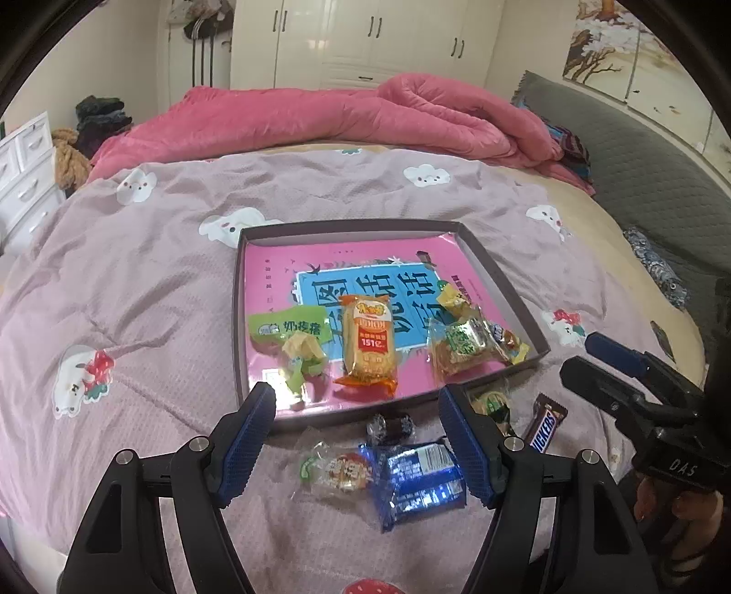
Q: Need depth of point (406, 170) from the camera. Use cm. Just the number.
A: 49.0
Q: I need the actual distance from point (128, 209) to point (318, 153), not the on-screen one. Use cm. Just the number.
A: 36.4
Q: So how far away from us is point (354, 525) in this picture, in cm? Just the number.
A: 15.9
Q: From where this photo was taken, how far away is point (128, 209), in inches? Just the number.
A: 12.9
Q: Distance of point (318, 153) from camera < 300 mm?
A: no
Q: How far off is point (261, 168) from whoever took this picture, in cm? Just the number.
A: 42.0
